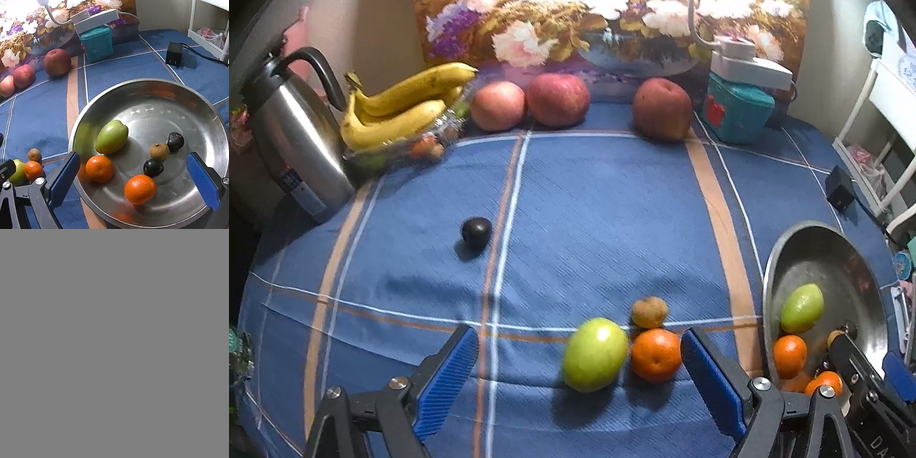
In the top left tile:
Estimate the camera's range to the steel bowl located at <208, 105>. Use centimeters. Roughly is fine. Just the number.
19
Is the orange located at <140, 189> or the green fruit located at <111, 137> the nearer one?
orange
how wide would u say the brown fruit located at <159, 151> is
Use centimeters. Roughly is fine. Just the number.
3
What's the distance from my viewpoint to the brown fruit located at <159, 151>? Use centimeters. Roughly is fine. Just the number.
17
